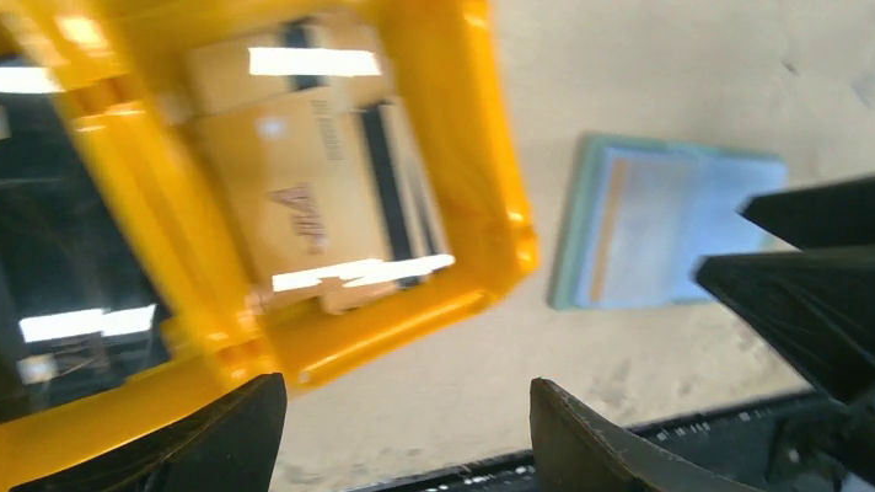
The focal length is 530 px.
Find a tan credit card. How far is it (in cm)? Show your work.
Location: (285, 156)
Opposite edges: (267, 100), (328, 278)
Span in pixels = √((328 − 267)² + (278 − 100)²) = 188 px
True span ≈ 7.8 cm
Distance = focal length × true span ÷ span in pixels = 530 × 7.8 ÷ 188 = 22.0 cm
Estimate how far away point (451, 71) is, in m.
0.192
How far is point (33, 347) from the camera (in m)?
0.207
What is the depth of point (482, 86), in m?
0.181
